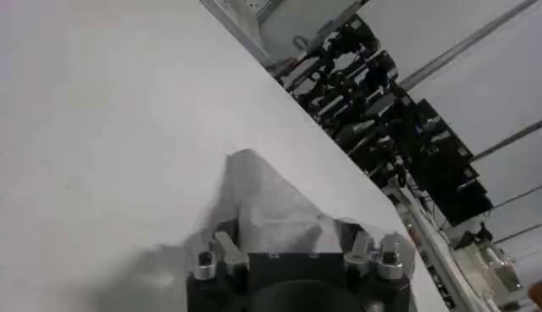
**Question:** Compared with the spot at (376,72), is the spot at (347,203) farther from the camera? Return a boolean.
**Answer:** False

**Question:** The spot at (522,262) vs the spot at (517,136): how much deeper into the scene is the first? Report lengths in centimetres.
**Answer:** 134 cm

**Question:** Would the spot at (419,169) be more than 83 cm from the camera in this shot? Return a boolean.
**Answer:** True

